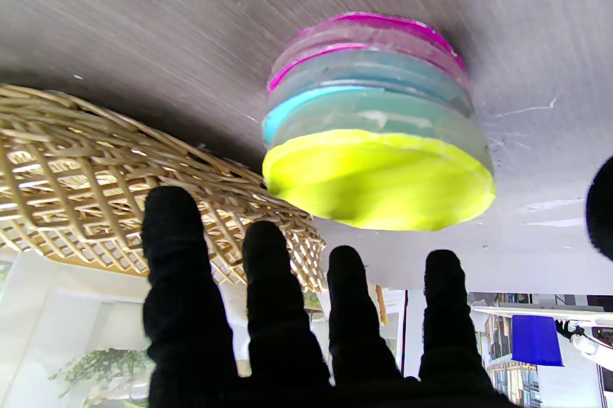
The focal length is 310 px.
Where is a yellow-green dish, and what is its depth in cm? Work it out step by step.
Pixel: (432, 199)
Opposite edges: (263, 170), (494, 190)
Apparent span = √((494 − 263)² + (190 − 170)²) = 232 px
Physical span ≈ 8.3 cm
Depth = focal length × physical span / apparent span = 310 × 8.3 / 232 = 11.1 cm
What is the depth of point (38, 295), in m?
0.417
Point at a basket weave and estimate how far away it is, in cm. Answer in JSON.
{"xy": [71, 162], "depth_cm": 14.5}
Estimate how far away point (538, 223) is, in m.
0.286
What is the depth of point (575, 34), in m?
0.106
